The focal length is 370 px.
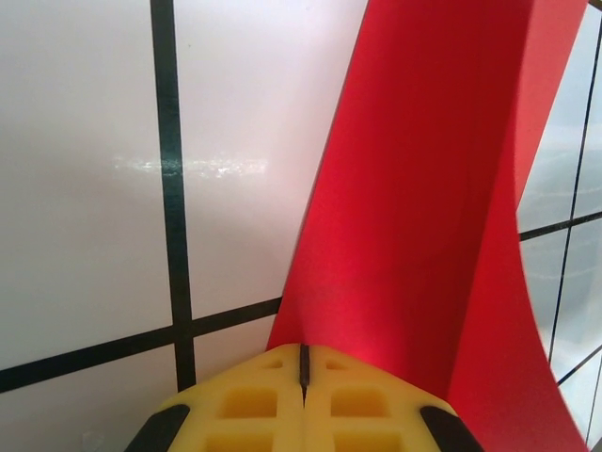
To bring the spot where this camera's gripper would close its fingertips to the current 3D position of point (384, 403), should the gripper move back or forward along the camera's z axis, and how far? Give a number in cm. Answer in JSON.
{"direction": "back", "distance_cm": 2.6}

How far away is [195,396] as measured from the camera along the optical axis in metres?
0.067

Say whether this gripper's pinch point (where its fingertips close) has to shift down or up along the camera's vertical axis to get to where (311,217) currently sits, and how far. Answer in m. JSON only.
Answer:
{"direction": "up", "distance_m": 0.037}

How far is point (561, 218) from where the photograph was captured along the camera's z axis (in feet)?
0.594

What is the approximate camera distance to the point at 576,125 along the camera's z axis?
0.566 feet

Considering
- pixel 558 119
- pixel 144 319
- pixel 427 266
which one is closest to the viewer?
pixel 144 319

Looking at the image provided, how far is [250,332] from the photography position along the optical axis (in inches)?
3.39

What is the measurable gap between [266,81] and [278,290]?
1.85 inches

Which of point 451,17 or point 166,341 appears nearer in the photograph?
point 166,341

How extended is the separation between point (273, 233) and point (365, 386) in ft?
0.123

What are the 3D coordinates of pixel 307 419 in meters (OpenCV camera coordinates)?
(0.001, 0.031, 0.060)

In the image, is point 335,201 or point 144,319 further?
point 335,201

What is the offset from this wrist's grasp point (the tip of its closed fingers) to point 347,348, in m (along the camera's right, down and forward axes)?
(0.012, -0.001, 0.008)

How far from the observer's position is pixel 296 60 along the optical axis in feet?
0.265

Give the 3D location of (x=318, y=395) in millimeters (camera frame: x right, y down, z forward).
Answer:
(3, 30, 67)

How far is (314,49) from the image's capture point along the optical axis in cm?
8.3

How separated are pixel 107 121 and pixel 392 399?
69 mm

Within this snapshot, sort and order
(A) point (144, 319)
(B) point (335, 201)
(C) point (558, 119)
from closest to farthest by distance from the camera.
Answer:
(A) point (144, 319), (B) point (335, 201), (C) point (558, 119)

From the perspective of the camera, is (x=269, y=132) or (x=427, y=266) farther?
(x=427, y=266)

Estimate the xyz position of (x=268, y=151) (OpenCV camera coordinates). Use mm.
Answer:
(-7, -17, 81)

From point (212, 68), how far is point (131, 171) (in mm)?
25

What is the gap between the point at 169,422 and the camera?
6.0cm

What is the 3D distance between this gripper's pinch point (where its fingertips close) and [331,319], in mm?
13

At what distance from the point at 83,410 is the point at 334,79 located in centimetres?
8.6

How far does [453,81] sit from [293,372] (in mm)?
95

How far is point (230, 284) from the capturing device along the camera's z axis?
81 mm

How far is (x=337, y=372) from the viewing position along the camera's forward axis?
76mm
